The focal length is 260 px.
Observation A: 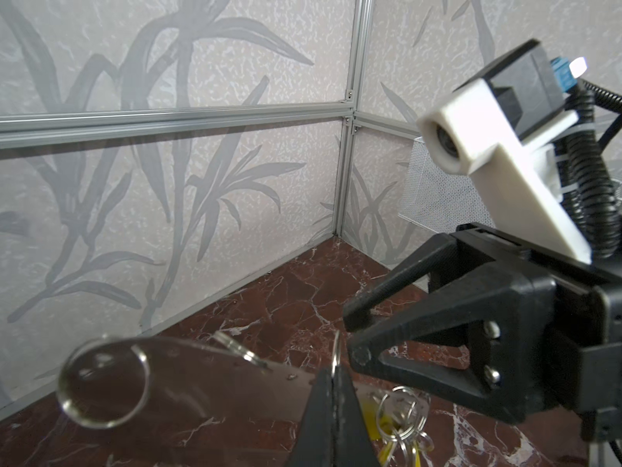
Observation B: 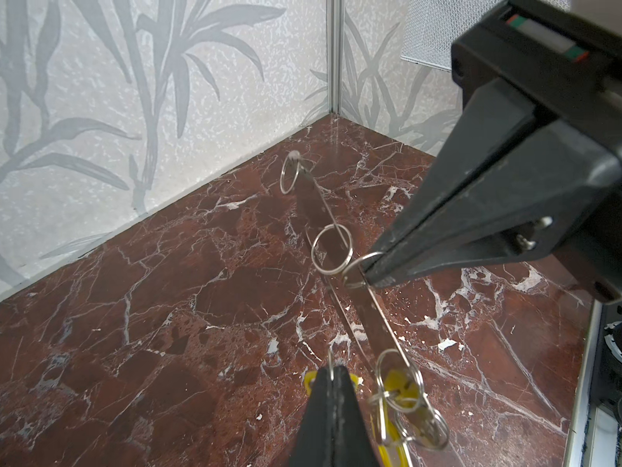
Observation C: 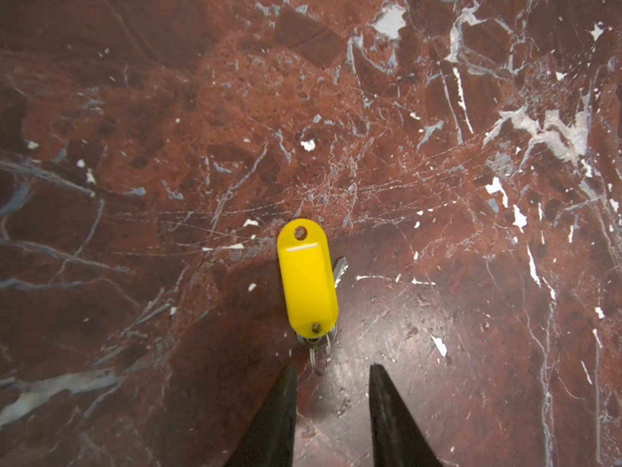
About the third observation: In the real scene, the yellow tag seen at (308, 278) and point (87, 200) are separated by 8.9 centimetres, point to point.
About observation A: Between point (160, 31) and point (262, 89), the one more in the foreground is point (160, 31).
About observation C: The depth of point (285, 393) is 8.0 centimetres.
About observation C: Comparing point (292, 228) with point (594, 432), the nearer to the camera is point (292, 228).
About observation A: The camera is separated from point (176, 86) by 46.4 centimetres.
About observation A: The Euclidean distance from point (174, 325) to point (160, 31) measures 50.8 centimetres.
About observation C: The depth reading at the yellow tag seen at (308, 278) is 11.5 centimetres.
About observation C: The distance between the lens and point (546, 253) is 14.5 centimetres.
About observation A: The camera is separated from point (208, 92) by 50.0 centimetres.
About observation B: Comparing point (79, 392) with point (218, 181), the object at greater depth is point (218, 181).
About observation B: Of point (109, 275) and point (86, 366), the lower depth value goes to point (86, 366).
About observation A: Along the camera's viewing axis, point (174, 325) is 59.2 centimetres out.
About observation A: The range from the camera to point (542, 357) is 10.2 centimetres.
